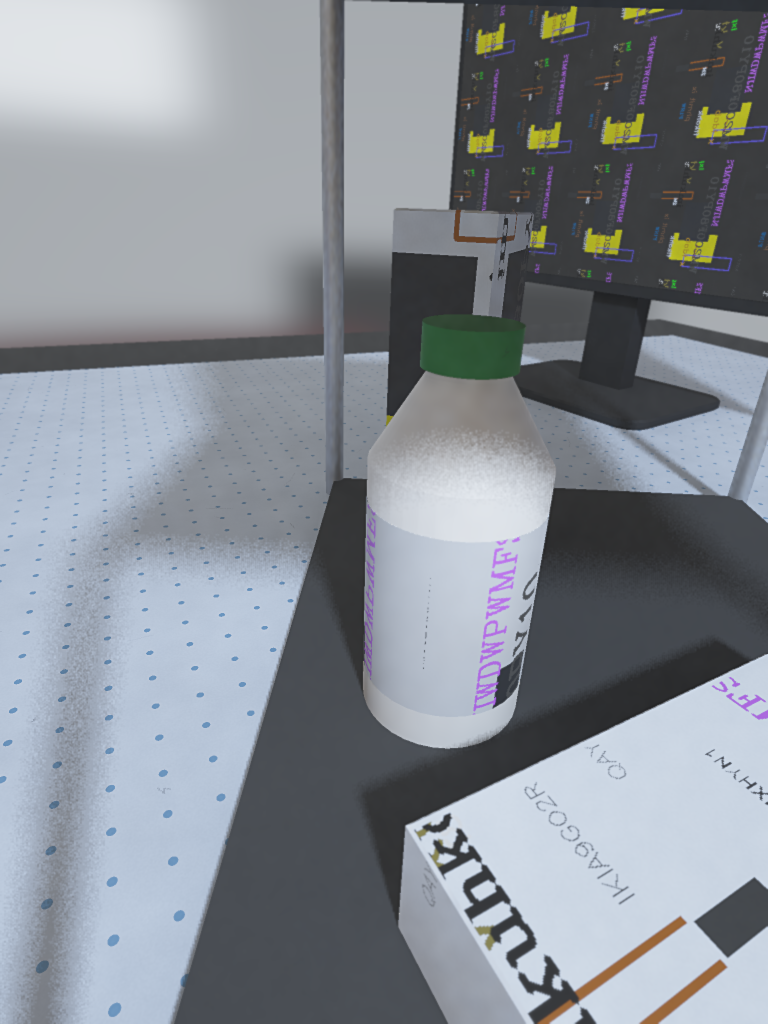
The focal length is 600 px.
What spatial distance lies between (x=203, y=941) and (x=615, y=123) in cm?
70.4

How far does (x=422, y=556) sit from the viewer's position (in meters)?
0.180

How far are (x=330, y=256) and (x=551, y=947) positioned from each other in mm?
337

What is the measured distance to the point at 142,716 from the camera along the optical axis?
23.5cm

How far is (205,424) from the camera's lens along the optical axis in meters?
0.546

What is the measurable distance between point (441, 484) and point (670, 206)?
0.541 metres

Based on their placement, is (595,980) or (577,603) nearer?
(595,980)

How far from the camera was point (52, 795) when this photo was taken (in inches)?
8.00

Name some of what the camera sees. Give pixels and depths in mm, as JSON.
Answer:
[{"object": "monitor", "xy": [621, 177], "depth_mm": 593}]

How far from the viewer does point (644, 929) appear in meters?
0.121

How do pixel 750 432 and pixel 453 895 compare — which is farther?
pixel 750 432

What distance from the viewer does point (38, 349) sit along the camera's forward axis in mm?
3807

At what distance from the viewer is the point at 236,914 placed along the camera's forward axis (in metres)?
0.160

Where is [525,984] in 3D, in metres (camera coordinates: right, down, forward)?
(0.026, 0.087, 0.111)

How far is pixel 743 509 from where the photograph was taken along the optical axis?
395mm

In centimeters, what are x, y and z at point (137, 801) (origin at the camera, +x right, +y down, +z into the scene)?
(-8.3, 9.7, 20.2)

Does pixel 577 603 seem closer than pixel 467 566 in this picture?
No

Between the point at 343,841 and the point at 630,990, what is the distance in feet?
0.296
